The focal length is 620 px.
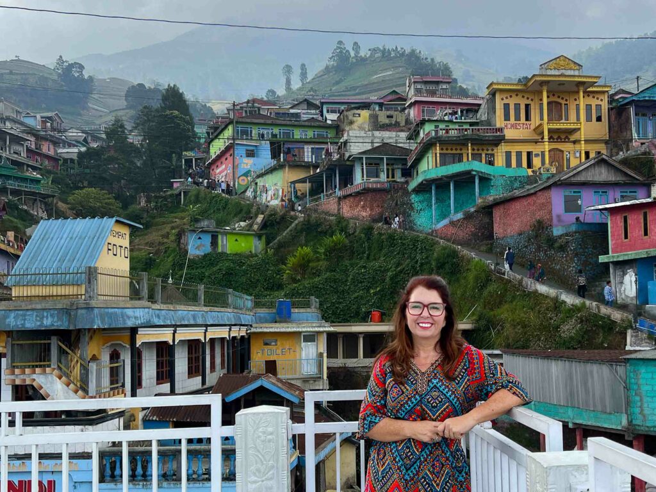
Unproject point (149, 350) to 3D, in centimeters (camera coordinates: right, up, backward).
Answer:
(-522, -304, -1800)

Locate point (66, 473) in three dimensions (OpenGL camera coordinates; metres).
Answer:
(-1.76, -1.53, -4.15)

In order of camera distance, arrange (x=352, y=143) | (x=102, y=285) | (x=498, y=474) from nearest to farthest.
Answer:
1. (x=498, y=474)
2. (x=102, y=285)
3. (x=352, y=143)

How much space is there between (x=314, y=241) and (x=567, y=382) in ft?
89.2

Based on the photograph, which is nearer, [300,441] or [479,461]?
[479,461]

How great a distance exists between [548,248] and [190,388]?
18.0 meters

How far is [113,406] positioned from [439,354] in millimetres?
2236

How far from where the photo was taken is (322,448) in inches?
557

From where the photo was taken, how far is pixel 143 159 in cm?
7000

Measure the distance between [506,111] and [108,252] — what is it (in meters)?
33.7

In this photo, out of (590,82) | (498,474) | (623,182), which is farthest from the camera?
(590,82)

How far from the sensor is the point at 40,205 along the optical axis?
56.6m

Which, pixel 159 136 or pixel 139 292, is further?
pixel 159 136

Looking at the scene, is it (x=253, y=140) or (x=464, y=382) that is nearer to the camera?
(x=464, y=382)

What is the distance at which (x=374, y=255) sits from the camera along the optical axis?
38969 millimetres

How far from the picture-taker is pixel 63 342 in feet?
47.3

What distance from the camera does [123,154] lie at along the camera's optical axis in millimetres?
68562

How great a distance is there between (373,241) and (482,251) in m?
7.50

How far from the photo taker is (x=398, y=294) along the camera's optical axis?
1341 inches

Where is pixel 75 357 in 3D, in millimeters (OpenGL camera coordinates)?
(-5739, -2524, -13977)

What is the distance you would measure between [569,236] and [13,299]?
23.1m

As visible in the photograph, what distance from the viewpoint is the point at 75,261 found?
15.4 meters

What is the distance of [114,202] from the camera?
185ft
